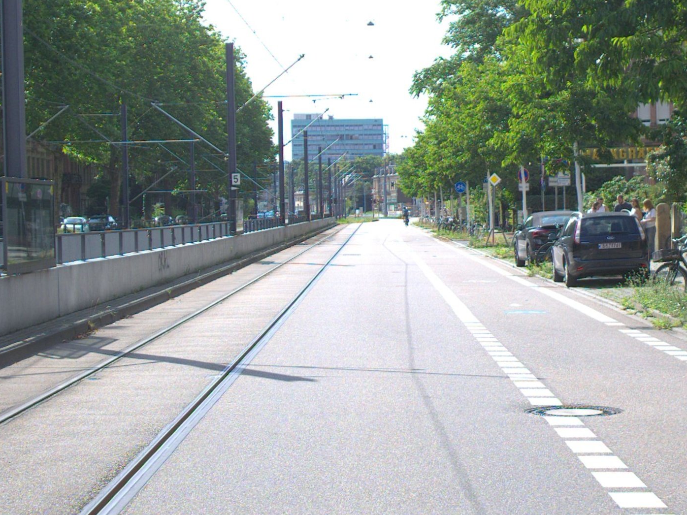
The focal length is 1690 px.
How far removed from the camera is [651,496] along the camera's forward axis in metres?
9.24

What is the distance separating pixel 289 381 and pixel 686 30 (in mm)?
12826

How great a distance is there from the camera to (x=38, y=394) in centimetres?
1477

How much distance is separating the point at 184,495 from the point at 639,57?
18.6 meters

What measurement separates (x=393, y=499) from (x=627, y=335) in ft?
41.7

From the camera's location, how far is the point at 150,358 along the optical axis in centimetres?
1826

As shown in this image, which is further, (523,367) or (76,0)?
(76,0)

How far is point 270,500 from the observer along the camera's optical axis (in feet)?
29.8

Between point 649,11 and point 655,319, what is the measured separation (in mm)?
4391

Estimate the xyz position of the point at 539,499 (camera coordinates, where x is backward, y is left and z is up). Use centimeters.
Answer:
(-920, -107, -131)

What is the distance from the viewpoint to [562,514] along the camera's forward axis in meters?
8.61

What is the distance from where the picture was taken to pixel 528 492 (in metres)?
9.44

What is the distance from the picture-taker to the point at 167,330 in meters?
22.6

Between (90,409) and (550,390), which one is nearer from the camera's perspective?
(90,409)

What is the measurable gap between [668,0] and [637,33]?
732 mm

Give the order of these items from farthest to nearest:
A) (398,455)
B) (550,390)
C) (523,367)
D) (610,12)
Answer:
(610,12), (523,367), (550,390), (398,455)

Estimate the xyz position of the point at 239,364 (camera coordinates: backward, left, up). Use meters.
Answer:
(-17.37, 1.07, -1.09)

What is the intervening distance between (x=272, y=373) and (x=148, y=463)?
5853 mm

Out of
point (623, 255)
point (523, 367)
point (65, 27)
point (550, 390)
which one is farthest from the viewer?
point (65, 27)

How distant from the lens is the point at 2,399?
1446 centimetres

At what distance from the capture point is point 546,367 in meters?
17.1

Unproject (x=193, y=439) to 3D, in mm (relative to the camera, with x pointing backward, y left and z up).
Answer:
(-11420, 1011, -1219)

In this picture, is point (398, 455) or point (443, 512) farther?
point (398, 455)
